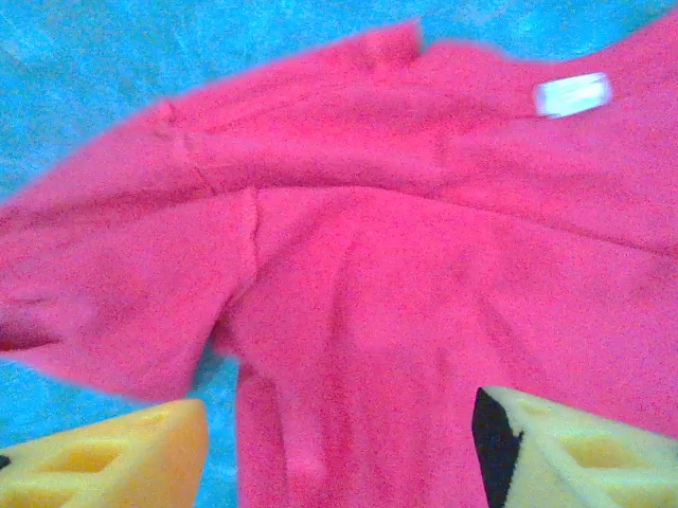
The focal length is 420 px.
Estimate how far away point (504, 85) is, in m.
0.218
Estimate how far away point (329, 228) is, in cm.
21.7
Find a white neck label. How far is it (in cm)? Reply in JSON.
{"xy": [572, 93], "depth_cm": 21.6}
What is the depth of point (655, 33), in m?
0.217
